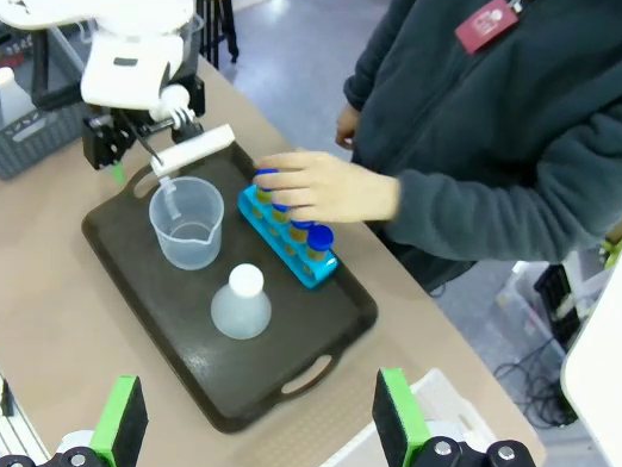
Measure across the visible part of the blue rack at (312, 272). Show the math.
Physical size ≈ 17.4 cm
Edges: (241, 192), (326, 277)
Size in the image = √((326 - 241)² + (277 - 192)²) = 120 px
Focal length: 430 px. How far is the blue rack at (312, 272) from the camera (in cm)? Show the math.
Depth = focal length · physical size / size in the image = 430 · 17.4 / 120 = 62.3 cm
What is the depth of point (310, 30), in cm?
217.1
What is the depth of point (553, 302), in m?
1.39
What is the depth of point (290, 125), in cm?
189.3
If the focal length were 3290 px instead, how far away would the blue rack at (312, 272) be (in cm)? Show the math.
Depth = focal length · physical size / size in the image = 3290 · 17.4 / 120 = 477.0 cm
